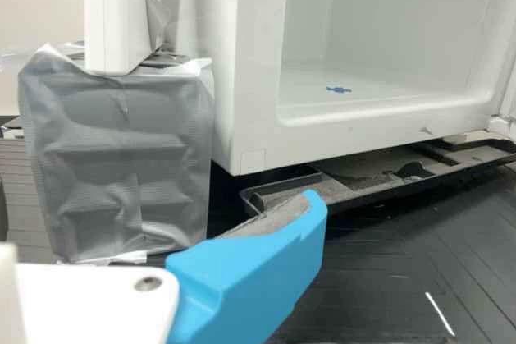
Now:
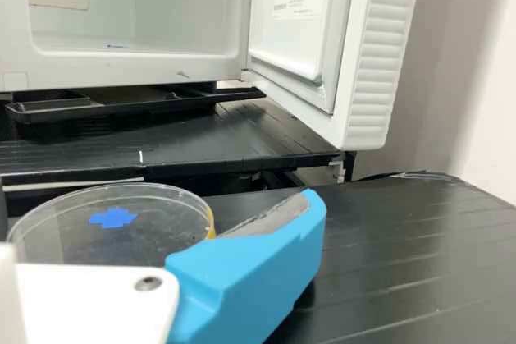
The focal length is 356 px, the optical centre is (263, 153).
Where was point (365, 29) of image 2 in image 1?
out of view
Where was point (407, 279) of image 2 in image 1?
out of view
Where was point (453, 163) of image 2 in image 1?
out of view
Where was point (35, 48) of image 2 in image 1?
[279, 117]
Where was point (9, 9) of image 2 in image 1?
[260, 70]
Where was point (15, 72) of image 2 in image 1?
[254, 151]
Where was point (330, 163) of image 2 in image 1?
out of view
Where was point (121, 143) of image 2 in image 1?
[384, 260]
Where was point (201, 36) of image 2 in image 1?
[428, 67]
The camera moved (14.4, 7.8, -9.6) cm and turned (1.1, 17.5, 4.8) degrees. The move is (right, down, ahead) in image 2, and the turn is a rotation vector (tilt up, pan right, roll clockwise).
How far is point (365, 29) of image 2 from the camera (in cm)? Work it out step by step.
Same point in image 1: out of view, so can't triangulate
Depth ~ 22.2 cm
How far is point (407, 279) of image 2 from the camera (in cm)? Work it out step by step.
Same point in image 1: out of view, so can't triangulate
Depth ~ 16.8 cm
